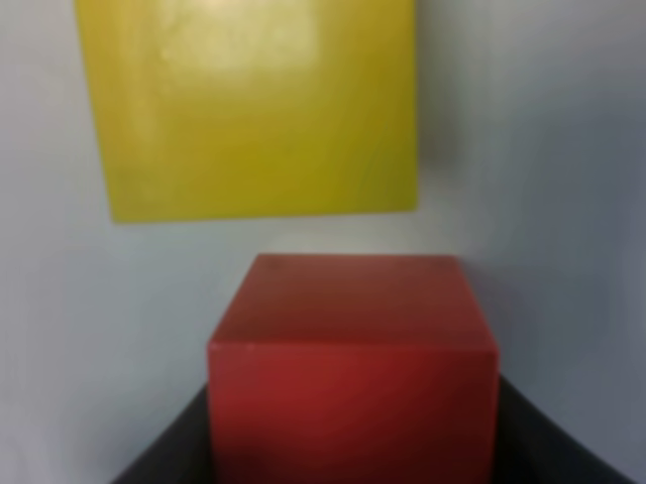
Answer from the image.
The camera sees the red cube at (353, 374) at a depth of 9.1 cm.
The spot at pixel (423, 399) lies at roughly 9.2 cm from the camera.
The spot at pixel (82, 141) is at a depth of 11.1 cm.
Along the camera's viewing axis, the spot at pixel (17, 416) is 12.7 cm out.
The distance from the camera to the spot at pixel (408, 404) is 9.3 cm.
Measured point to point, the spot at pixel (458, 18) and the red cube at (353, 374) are 6.1 cm apart.
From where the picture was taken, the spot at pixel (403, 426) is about 9.4 cm away.
